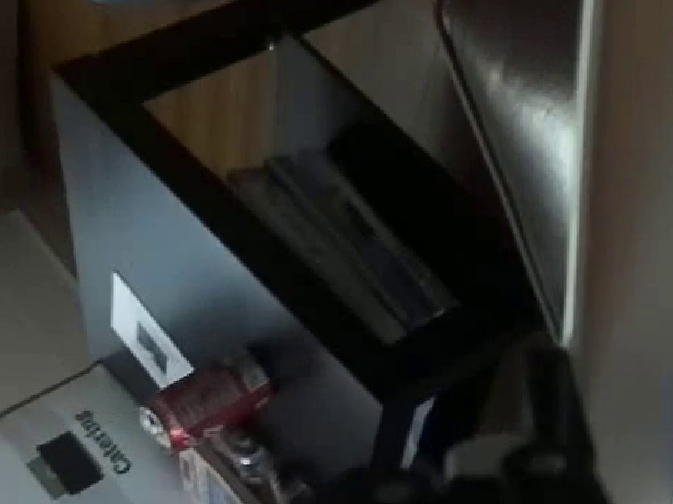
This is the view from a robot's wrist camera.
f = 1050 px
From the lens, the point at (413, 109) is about 131 cm away.
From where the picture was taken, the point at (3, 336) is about 236 cm away.
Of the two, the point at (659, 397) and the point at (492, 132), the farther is the point at (492, 132).
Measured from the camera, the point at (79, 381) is 134 cm away.
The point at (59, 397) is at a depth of 132 cm.
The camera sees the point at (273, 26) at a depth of 123 cm.
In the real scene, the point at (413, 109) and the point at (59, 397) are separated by 56 cm, point to point.
